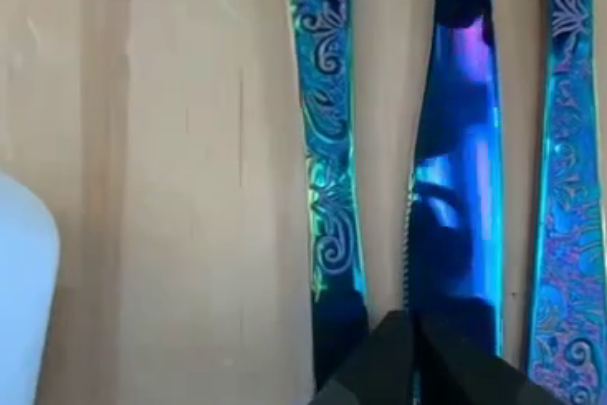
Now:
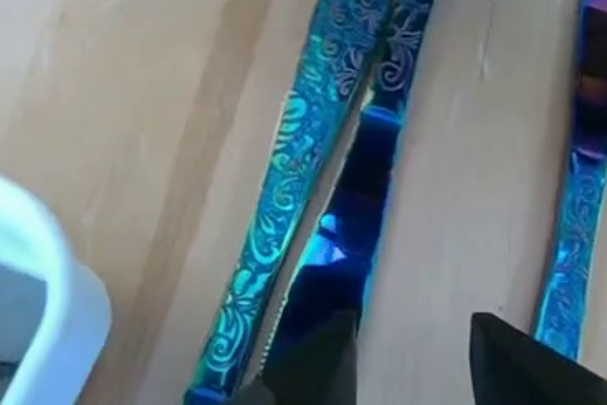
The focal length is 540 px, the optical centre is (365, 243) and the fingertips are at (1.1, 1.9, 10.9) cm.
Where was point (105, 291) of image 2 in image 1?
[45, 211]
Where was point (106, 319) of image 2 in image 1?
[52, 242]
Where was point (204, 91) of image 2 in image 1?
out of view
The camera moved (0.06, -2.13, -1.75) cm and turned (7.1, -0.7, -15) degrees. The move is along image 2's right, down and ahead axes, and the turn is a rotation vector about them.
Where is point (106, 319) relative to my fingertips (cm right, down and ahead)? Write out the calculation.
Same point in image 1: (52, 242)
Lens distortion: small
With the camera's turn undone = (52, 242) rotated by (-7.1, 0.7, 15) degrees = (63, 228)
Disparity in y = 228 - 319 = -91 px
Pixels from centre = 228 - 243 = -15 px
Depth = (focal length * move down - pixels from centre * move ahead) / disparity = (540 * (-2.13) - (-15) * (-1.75)) / (-91) = (-1150.2 - 26.25) / (-91) = -1176.45 / (-91) = 12.9 cm
Right of the camera = (x - centre x) * depth / focal length = (106 - 365) * 12.9 / 540 = -6.2 cm
Down from the camera = (y - centre y) * depth / focal length = (319 - 243) * 12.9 / 540 = 1.8 cm
Offset = (right, down, depth) - fingertips = (-6.2, 1.8, 12.9) - (1.1, 1.9, 10.9) = (-7.3, -0.1, 2.0) cm
Between the fingers? no
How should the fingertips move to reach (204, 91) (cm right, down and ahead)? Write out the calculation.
Same point in image 1: out of view, so can't triangulate
Estimated depth ~ 14.0 cm
Right of the camera = (x - centre x) * depth / focal length = (204 - 365) * 14.0 / 540 = -4.2 cm
Down from the camera = (y - centre y) * depth / focal length = (91 - 243) * 14.0 / 540 = -3.9 cm
Offset = (right, down, depth) - fingertips = (-4.2, -3.9, 14.0) - (1.1, 1.9, 10.9) = (-5.3, -5.8, 3.1) cm
Between the fingers? no
